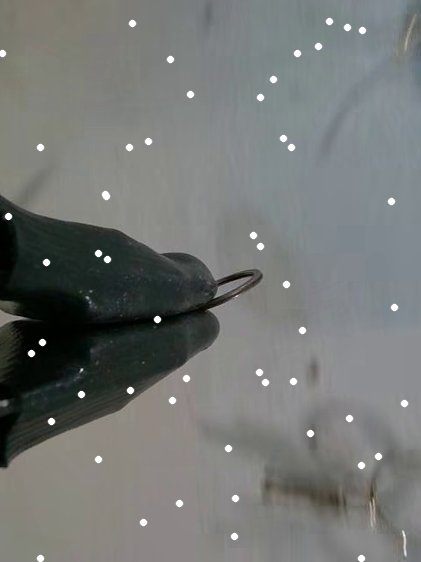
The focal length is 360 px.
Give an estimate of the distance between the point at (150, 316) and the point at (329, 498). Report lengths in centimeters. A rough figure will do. 14 cm.
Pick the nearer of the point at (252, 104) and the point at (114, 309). The point at (114, 309).
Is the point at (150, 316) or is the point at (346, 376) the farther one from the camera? The point at (346, 376).
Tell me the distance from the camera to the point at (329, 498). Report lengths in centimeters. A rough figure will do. 16 cm.
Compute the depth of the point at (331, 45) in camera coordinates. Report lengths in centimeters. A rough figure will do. 18 cm.
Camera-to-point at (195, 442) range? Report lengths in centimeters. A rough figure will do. 19 cm.
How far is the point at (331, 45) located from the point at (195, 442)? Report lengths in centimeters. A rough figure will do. 22 cm.
